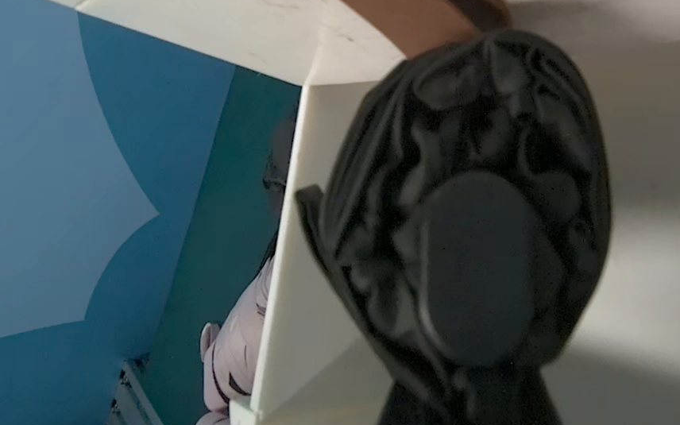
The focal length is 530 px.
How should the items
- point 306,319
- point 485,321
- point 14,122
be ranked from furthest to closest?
point 14,122
point 306,319
point 485,321

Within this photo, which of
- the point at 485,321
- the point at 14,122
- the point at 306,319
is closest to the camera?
the point at 485,321

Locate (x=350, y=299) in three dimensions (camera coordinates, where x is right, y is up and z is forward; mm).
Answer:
(2, -11, 85)

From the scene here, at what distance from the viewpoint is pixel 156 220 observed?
2.397 ft

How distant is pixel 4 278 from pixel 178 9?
61.9 cm

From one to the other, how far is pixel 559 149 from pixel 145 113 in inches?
26.61

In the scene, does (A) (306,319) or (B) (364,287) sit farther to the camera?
(A) (306,319)

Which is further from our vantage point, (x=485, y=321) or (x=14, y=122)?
(x=14, y=122)

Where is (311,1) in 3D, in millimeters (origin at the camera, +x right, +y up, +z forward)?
(-6, 44, 117)

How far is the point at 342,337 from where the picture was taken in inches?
8.95

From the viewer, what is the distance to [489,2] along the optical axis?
0.311 feet

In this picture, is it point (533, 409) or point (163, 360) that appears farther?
point (163, 360)

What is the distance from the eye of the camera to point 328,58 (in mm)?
164

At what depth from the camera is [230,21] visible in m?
0.148

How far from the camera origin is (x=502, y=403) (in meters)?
0.078

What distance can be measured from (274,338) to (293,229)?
0.036 meters

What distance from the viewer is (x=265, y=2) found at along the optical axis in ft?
0.411

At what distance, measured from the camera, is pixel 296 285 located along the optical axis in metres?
0.218

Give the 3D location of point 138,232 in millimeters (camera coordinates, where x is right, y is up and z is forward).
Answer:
(-234, -13, 727)

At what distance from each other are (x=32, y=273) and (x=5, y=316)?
0.046m

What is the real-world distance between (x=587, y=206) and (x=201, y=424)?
45.4cm

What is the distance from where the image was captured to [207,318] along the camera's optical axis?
0.598m

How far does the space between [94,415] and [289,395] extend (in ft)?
2.084
